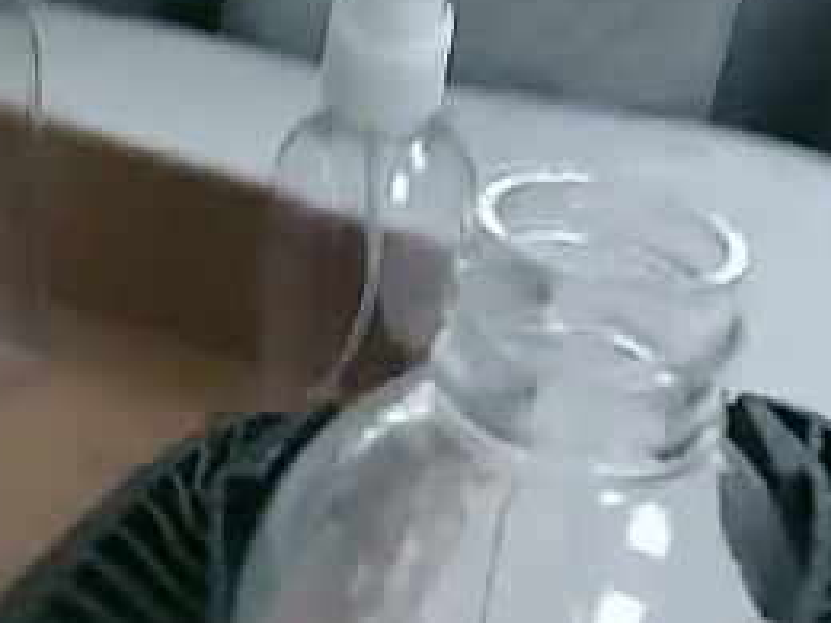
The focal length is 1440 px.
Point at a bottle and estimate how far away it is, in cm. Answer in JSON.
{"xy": [372, 183], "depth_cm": 27.8}
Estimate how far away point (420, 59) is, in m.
0.260
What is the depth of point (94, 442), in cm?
33.7
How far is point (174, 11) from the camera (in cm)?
53.9
